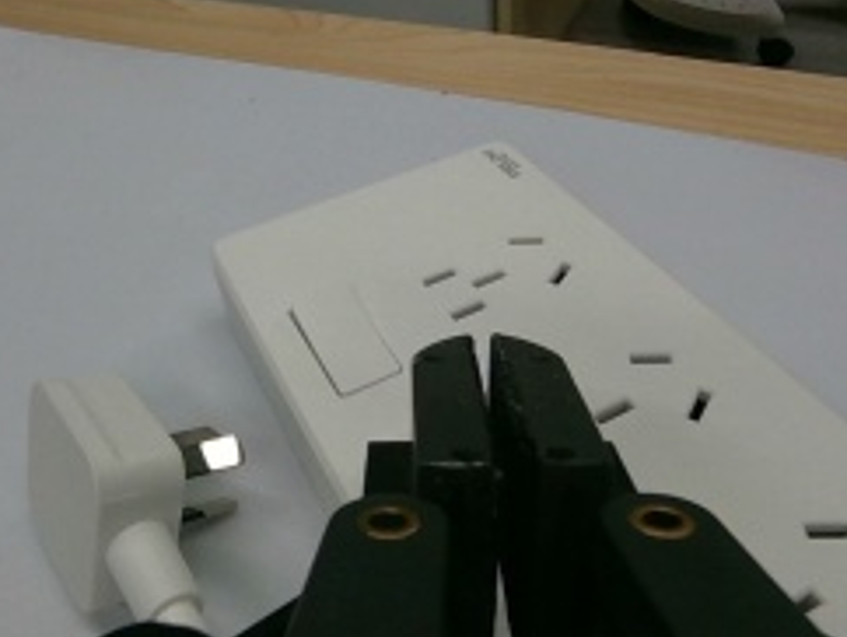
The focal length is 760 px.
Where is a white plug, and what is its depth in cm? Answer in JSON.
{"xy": [110, 467], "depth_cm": 12.4}
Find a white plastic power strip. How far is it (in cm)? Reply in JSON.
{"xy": [460, 250], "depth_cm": 17.6}
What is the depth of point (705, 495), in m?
0.13
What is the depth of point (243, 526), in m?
0.16
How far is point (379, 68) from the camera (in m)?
0.34
